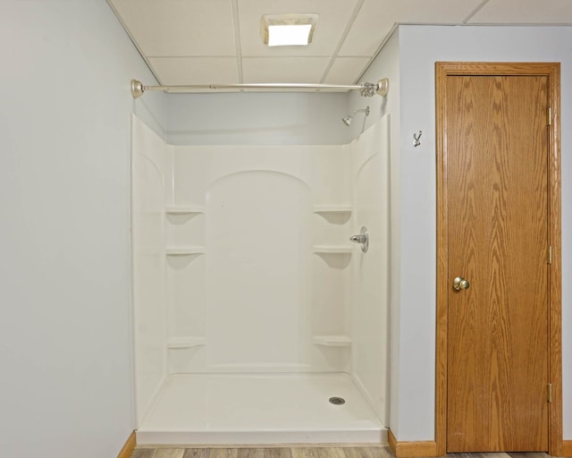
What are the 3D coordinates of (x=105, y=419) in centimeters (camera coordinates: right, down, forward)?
(-86, 91, 207)

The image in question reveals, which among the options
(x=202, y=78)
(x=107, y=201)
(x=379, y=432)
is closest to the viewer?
(x=107, y=201)

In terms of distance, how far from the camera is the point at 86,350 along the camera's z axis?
1848 mm

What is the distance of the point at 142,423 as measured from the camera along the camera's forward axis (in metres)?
2.62

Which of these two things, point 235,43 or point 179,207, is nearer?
point 235,43

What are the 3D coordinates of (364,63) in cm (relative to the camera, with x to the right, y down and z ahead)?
(53, -112, 297)

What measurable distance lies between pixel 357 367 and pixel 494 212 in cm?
160

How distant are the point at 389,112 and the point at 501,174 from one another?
0.72 m

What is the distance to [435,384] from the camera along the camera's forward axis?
2375 mm

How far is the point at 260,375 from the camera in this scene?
3557mm

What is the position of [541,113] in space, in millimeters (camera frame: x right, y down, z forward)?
(1400, -635, 2391)

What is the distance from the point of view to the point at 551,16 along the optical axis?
88.8 inches

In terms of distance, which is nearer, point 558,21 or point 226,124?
point 558,21

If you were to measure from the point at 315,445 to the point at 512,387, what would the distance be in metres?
1.15

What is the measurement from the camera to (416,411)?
7.80ft

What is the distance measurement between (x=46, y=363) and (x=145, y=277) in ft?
4.28

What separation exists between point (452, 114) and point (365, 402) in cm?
196

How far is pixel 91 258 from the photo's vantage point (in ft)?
6.28

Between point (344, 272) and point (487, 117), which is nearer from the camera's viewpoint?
point (487, 117)

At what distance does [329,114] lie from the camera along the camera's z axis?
3686mm

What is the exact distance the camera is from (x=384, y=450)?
97.9 inches

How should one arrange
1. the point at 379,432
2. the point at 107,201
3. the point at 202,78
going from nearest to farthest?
the point at 107,201
the point at 379,432
the point at 202,78

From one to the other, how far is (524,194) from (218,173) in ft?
7.30
